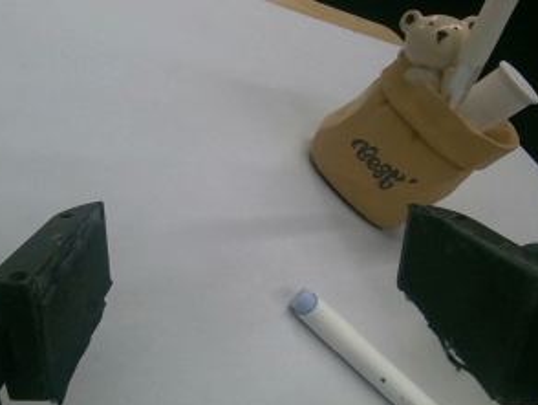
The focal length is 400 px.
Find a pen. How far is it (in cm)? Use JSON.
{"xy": [377, 367], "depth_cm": 16.5}
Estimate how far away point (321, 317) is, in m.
0.167
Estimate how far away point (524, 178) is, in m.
0.439
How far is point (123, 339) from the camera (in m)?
0.133
